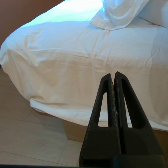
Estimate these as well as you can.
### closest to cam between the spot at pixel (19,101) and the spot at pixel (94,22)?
the spot at pixel (94,22)

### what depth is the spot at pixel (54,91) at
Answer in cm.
around 58.5 cm

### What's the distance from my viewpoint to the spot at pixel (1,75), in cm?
around 142.2 cm

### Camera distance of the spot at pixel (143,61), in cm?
around 42.6 cm

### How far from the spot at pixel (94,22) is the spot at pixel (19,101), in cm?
around 84.2 cm

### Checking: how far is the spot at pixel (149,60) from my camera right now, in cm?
around 42.2 cm

